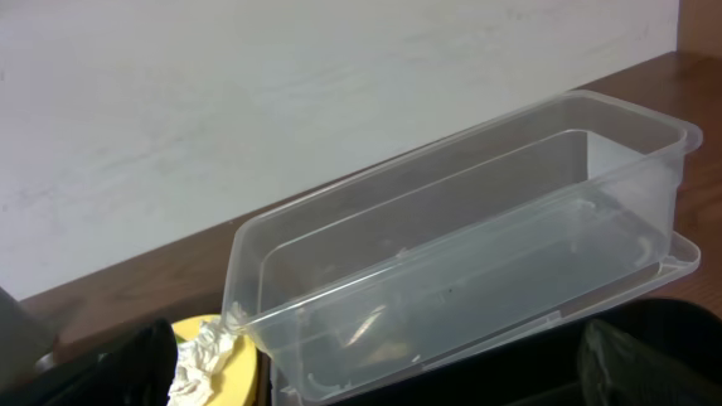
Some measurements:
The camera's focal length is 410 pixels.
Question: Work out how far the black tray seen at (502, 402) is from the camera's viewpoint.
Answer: 9.7 inches

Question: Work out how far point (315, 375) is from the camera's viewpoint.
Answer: 11.7 inches

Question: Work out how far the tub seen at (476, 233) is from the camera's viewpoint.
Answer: 9.6 inches

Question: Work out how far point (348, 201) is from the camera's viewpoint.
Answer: 13.8 inches

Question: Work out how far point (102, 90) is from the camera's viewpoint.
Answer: 21.1 inches

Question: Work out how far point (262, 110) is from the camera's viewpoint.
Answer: 22.5 inches

